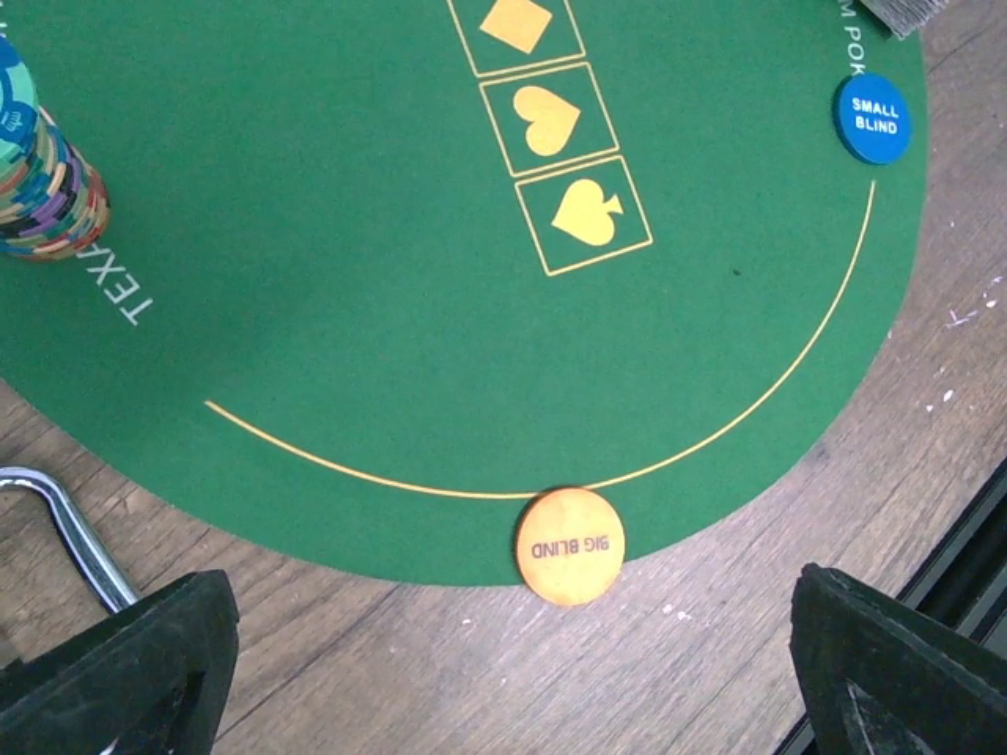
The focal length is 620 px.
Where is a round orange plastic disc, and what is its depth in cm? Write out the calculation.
Position in the image: (571, 538)
Opposite edges: (570, 488), (570, 604)
Apparent size = 604 - 488 = 116 px
Physical size: about 4.8 cm
Distance from the camera = focal length * physical size / apparent size = 620 * 4.8 / 116 = 25.7 cm
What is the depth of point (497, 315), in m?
0.260
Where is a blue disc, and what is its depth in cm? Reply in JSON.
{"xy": [872, 110], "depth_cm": 32.5}
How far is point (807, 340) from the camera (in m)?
0.307
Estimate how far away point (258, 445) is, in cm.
23.0
